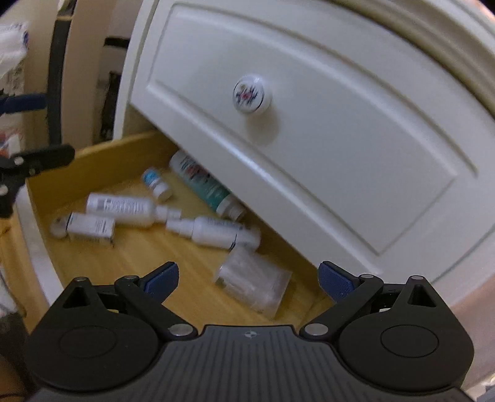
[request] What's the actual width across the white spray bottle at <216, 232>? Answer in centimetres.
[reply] 3.7 centimetres wide.
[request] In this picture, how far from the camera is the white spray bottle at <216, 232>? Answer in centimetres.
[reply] 29.9 centimetres from the camera.
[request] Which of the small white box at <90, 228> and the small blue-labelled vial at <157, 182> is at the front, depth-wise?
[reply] The small white box is nearer the lens.
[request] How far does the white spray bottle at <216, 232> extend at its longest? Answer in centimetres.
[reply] Around 13.2 centimetres, longest side.
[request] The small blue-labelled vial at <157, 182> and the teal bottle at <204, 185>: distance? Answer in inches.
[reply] Close to 2.9 inches.
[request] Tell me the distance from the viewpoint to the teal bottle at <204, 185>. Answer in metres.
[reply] Close to 0.350 metres.
